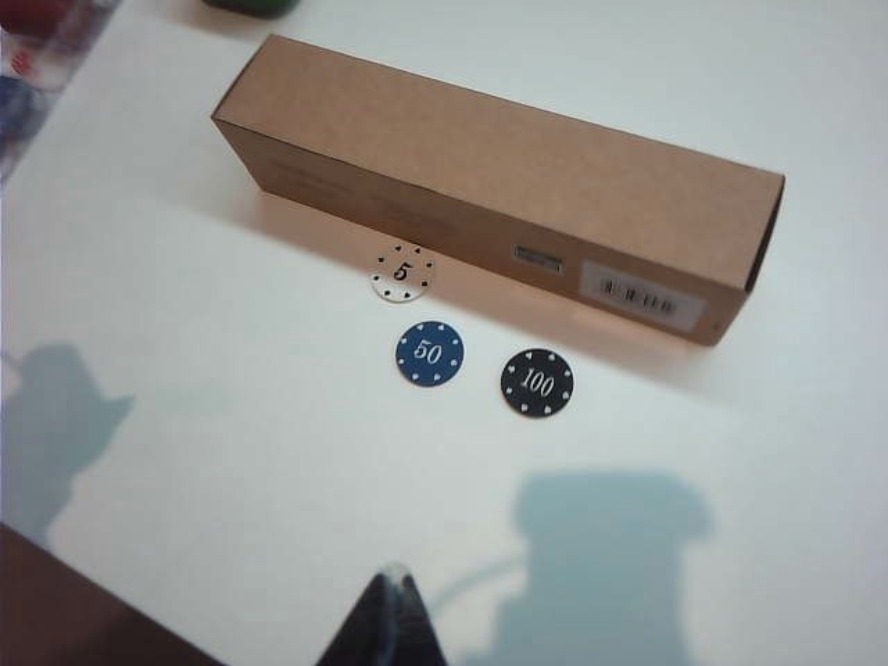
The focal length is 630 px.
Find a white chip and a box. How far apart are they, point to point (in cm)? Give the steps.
White chip: at (403, 269), depth ~ 37.2 cm
Box: at (645, 229), depth ~ 28.8 cm
Offset in the image plane ~ 11.8 cm
Depth offset = 37.2 - 28.8 = 8.4 cm
Total distance = sqrt(offset in the image plane**2 + depth offset**2) = sqrt(11.8**2 + 8.4**2) = 14.5 cm
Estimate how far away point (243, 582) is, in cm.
32.7
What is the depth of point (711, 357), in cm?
33.0
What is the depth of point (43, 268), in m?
0.413
